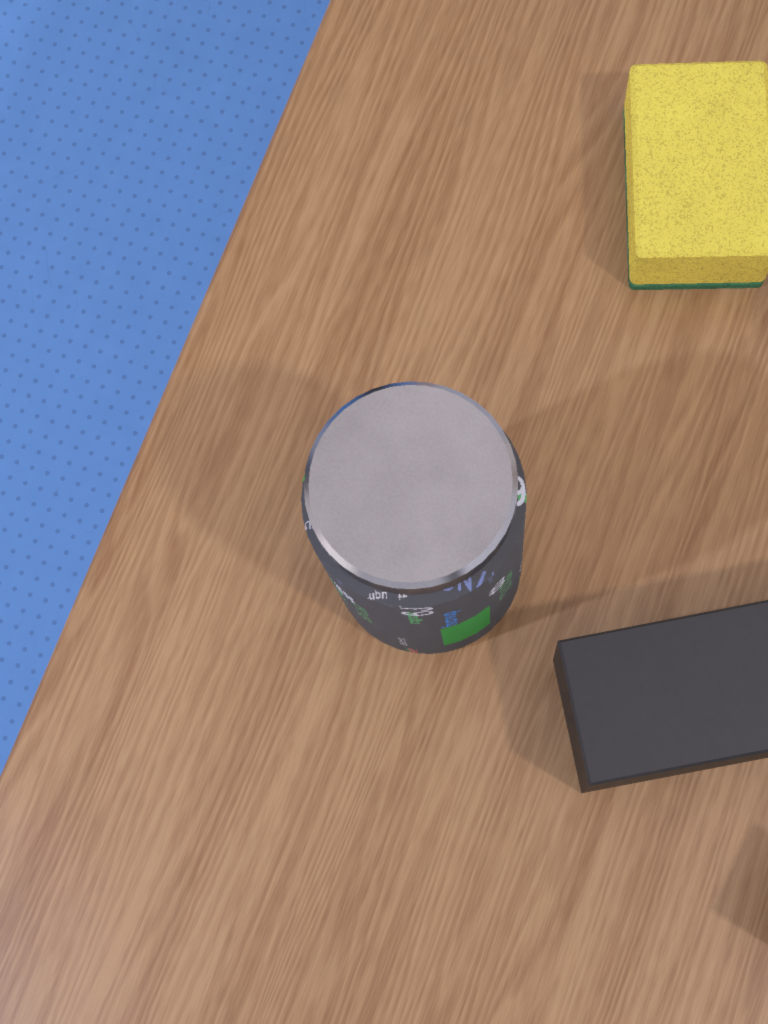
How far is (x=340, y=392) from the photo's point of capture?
67.5 centimetres

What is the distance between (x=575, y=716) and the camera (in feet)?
1.888

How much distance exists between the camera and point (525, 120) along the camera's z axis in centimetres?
70.0

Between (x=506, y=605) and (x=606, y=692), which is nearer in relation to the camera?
(x=606, y=692)

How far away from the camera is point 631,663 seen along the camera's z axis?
22.76 inches

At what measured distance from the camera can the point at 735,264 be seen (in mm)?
645

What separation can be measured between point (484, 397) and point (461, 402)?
15.0cm

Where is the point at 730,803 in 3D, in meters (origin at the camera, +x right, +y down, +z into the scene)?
(0.146, 0.123, 0.618)

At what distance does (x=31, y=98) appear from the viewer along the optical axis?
1701 mm

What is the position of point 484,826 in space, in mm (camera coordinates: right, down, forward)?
(43, 134, 624)

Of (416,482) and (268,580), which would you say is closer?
(416,482)

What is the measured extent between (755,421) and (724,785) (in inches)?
6.39

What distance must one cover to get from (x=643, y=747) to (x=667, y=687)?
25mm

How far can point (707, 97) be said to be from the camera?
2.141ft

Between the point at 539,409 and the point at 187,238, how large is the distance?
1054mm

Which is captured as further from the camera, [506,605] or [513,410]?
[513,410]

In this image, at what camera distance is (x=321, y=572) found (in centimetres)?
65.5
